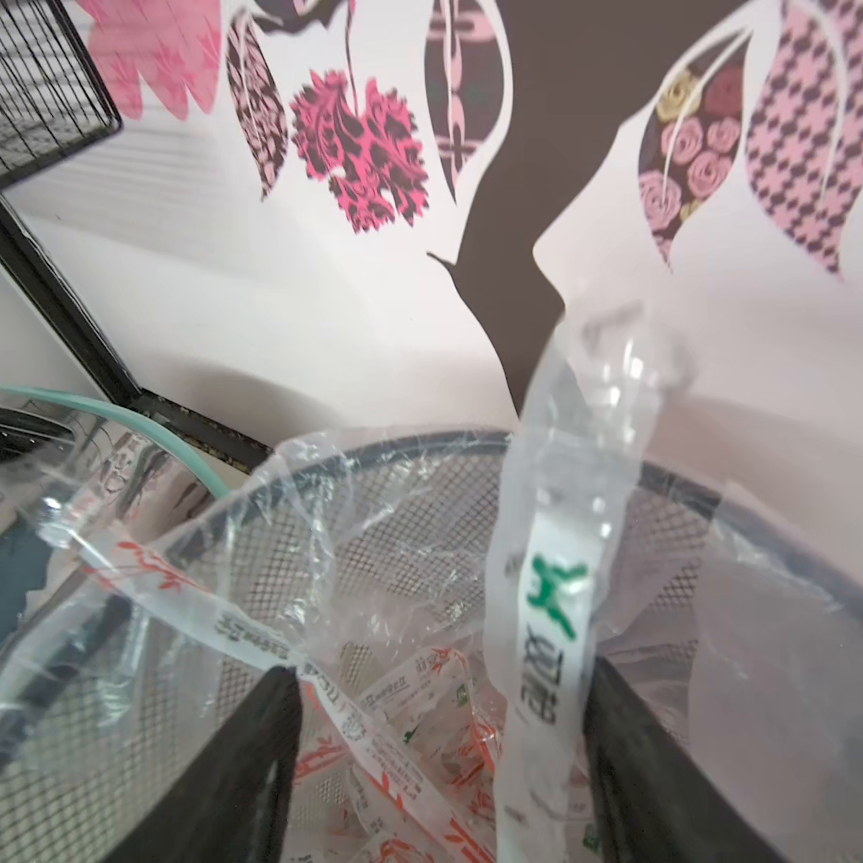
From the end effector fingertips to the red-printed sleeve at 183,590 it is 8.1 cm.
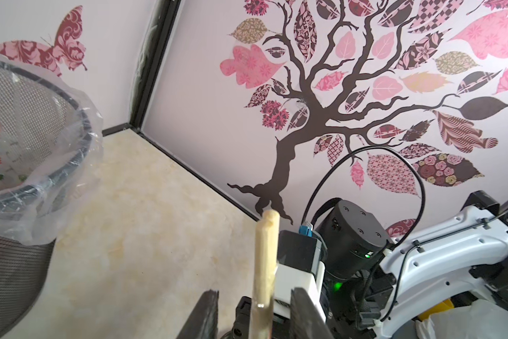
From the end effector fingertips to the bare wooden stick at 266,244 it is 2.5 cm.
